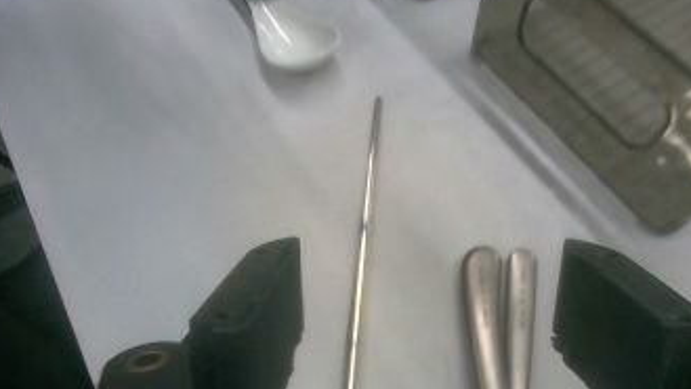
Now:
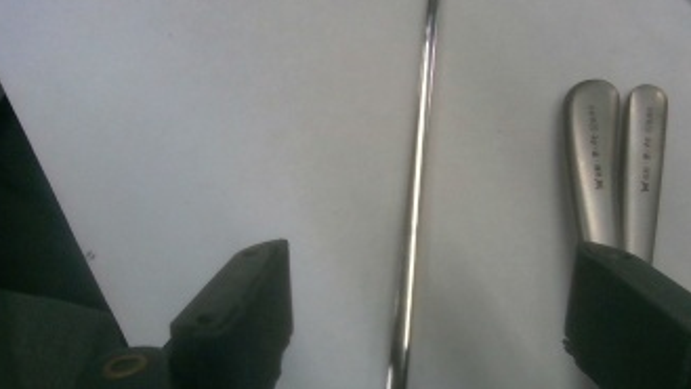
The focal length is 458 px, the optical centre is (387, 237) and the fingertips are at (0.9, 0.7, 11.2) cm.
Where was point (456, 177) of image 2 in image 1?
[384, 318]
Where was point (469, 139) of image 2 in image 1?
[394, 290]
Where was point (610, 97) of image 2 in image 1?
[494, 259]
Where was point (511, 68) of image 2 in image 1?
[424, 237]
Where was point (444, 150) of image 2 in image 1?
[375, 297]
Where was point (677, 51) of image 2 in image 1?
[542, 224]
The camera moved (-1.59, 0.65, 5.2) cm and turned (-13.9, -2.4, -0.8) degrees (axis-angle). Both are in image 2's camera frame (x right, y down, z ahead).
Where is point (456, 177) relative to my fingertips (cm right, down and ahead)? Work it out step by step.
Match in image 1: (384, 318)
Lens distortion: small
Without the rotation = (384, 318) rotated by (13.9, 2.4, 0.8) degrees = (403, 206)
Disparity in x = 403 - 456 = -53 px
Pixels from centre = 403 - 387 = 16 px
Depth = (focal length * move right - pixels from centre * move ahead) / disparity = (458 * (-1.59) - 16 * 5.2) / (-53) = (-728.22 - 83.2) / (-53) = -811.42 / (-53) = 15.3 cm
Right of the camera = (x - centre x) * depth / focal length = (456 - 387) * 15.3 / 458 = 2.3 cm
Down from the camera = (y - centre y) * depth / focal length = (177 - 237) * 15.3 / 458 = -2.0 cm
Offset = (right, down, depth) - fingertips = (2.3, -2.0, 15.3) - (0.9, 0.7, 11.2) = (1.4, -2.7, 4.1) cm
Is that point where the fingertips would close? no
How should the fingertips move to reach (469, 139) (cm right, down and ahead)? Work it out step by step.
Match in image 1: (394, 290)
Lens distortion: small
Without the rotation = (394, 290) rotated by (13.9, 2.4, 0.8) degrees = (413, 179)
Disparity in x = 413 - 469 = -56 px
Pixels from centre = 413 - 387 = 26 px
Depth = (focal length * move right - pixels from centre * move ahead) / disparity = (458 * (-1.59) - 26 * 5.2) / (-56) = (-728.22 - 135.2) / (-56) = -863.42 / (-56) = 15.4 cm
Right of the camera = (x - centre x) * depth / focal length = (469 - 387) * 15.4 / 458 = 2.8 cm
Down from the camera = (y - centre y) * depth / focal length = (139 - 237) * 15.4 / 458 = -3.3 cm
Offset = (right, down, depth) - fingertips = (2.8, -3.3, 15.4) - (0.9, 0.7, 11.2) = (1.9, -4.0, 4.2) cm
Is that point where the fingertips would close? no
